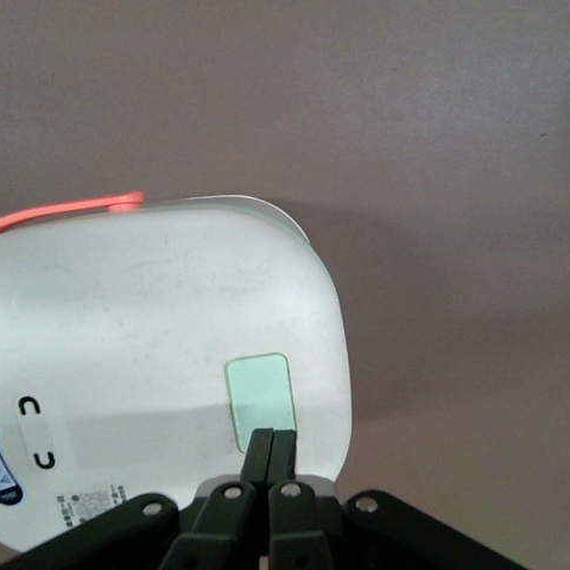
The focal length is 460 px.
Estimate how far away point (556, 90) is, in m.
0.336
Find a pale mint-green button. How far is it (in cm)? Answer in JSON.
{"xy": [260, 386], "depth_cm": 18.5}
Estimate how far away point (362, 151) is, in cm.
34.0
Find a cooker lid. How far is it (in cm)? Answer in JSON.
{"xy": [125, 343], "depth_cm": 17.6}
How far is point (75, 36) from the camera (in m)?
0.311
